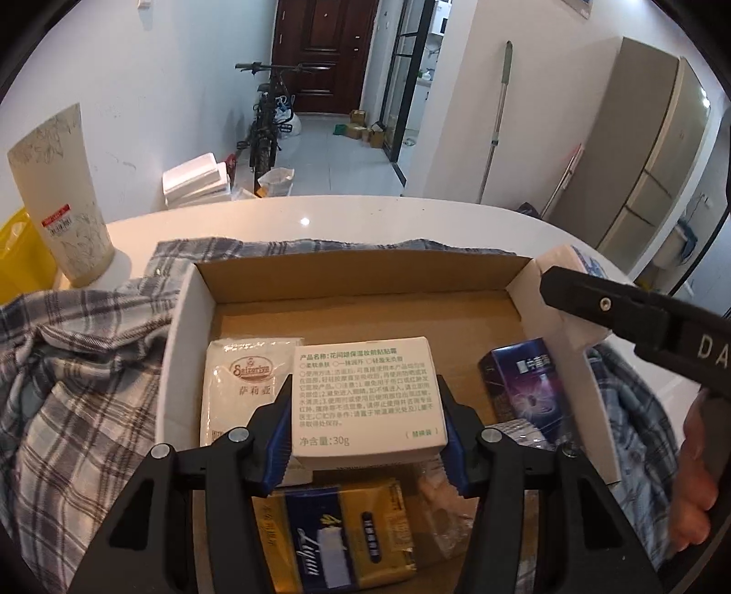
**Question:** what is distance of the surface at (140, 331) to the camera
[1] 9.6 inches [2] 5.5 inches
**Answer:** 2

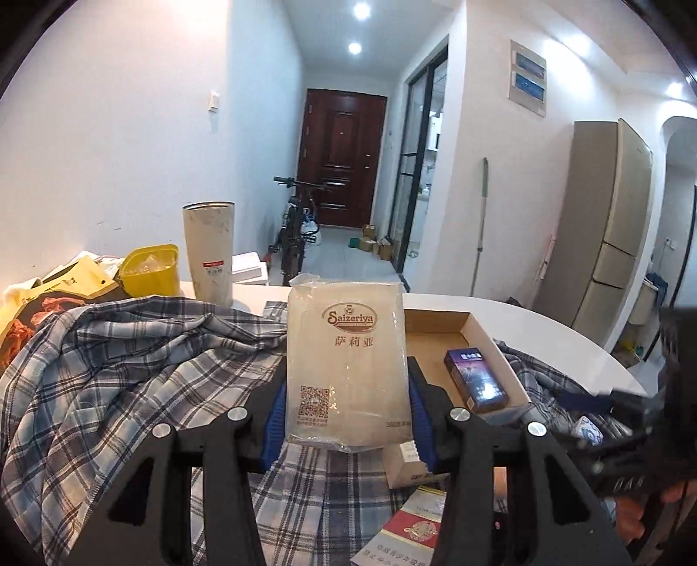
**Question:** what is distance of the surface at (305, 153) to the camera
[1] 71.8 inches [2] 141.2 inches
**Answer:** 2

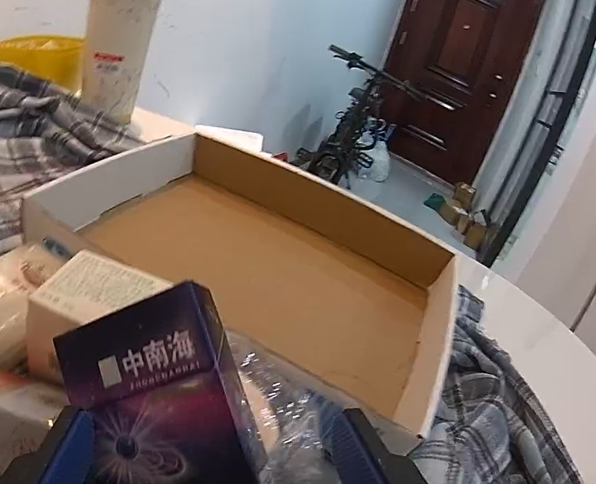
**Question:** what is distance of the surface at (136, 180) to the camera
[1] 11.8 inches [2] 6.6 inches
**Answer:** 1

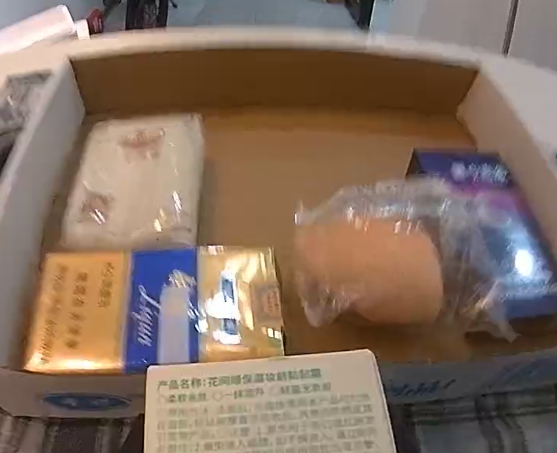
**Question:** what is distance of the surface at (517, 47) to the camera
[1] 102.8 inches [2] 53.5 inches
**Answer:** 2

